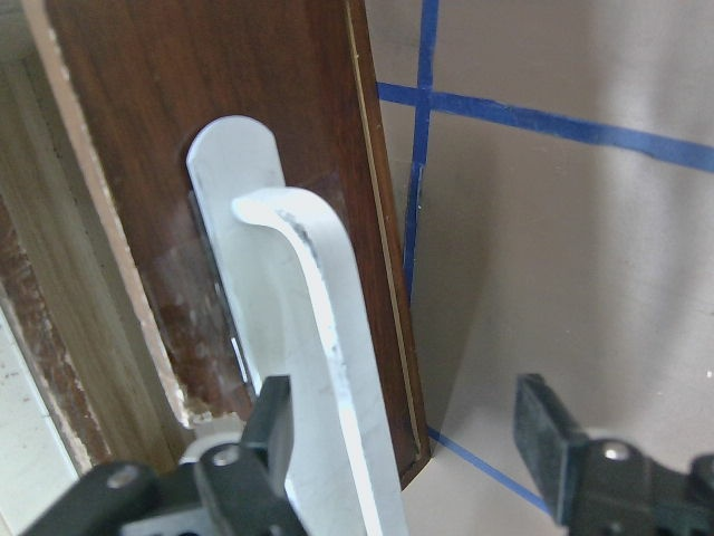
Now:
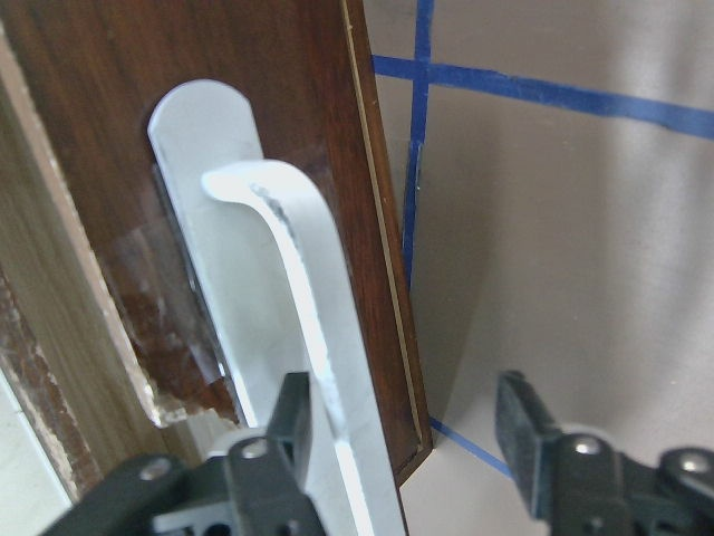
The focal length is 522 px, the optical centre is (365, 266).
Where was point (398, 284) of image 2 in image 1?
[399, 298]
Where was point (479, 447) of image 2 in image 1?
[476, 456]
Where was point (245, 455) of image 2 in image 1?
on the gripper
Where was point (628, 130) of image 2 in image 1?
[616, 157]
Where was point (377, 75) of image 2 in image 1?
[381, 101]
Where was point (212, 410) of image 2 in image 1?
[234, 414]
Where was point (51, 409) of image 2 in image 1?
[77, 413]
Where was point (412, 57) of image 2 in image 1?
[415, 85]
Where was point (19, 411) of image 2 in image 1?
[46, 415]
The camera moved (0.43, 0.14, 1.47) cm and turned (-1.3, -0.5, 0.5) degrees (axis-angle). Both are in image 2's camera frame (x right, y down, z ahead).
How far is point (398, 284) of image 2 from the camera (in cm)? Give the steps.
In image 1: (399, 298)
Lens distortion: small
Corrected for the turn = (399, 298) rotated by (1.3, 0.5, -0.5) degrees = (404, 286)
Disparity in x = 404 - 398 = 6 px, too small to triangulate
Estimated depth ≈ 32.1 cm
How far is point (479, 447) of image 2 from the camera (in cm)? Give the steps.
In image 1: (476, 456)
Lens distortion: small
Corrected for the turn = (476, 456) rotated by (1.3, 0.5, -0.5) degrees = (481, 442)
Disparity in y = 442 - 447 = -5 px, too small to triangulate
Estimated depth ≈ 34.8 cm
